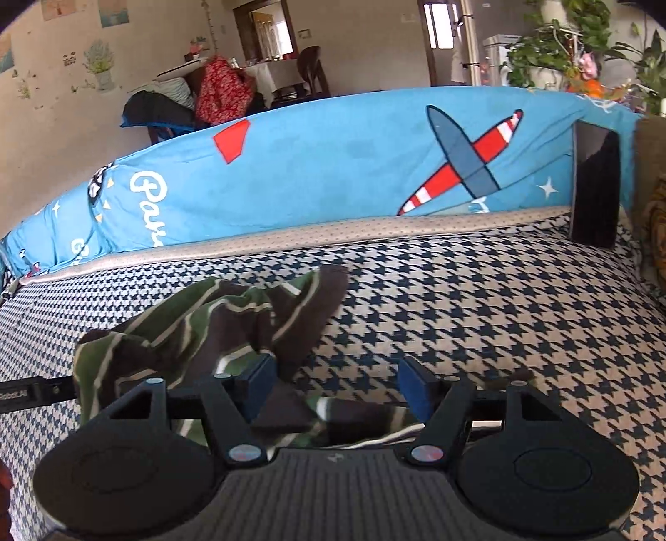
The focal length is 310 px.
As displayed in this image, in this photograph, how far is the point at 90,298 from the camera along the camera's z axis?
1.408ft

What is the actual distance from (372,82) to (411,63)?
57.8cm

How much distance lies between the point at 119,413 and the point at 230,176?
0.396 m

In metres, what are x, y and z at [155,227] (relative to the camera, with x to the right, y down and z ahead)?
(-0.304, -0.106, 0.458)

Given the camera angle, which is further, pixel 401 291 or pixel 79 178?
pixel 79 178

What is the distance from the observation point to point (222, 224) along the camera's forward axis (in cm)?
43.2

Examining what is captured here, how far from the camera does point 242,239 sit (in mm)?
413

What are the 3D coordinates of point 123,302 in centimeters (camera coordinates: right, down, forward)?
(-31.9, 2.0, 39.1)

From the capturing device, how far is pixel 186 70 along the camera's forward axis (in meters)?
1.410

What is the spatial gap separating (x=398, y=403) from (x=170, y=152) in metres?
0.465

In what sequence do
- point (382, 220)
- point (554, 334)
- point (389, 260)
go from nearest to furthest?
1. point (554, 334)
2. point (389, 260)
3. point (382, 220)

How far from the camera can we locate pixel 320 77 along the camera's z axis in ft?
6.901

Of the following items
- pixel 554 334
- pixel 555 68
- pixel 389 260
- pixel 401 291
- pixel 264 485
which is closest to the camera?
pixel 264 485

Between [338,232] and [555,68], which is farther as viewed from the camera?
[555,68]

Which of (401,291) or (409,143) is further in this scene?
(409,143)

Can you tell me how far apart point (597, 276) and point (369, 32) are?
4.150 meters

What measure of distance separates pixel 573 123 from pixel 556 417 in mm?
400

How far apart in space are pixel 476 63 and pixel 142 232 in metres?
2.073

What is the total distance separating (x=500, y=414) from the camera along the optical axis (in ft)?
0.239

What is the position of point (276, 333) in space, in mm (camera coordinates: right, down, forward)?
(-51, 38, 267)

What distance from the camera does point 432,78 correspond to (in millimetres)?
3166

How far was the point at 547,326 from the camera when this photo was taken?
0.722 ft

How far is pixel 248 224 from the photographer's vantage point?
0.425 m
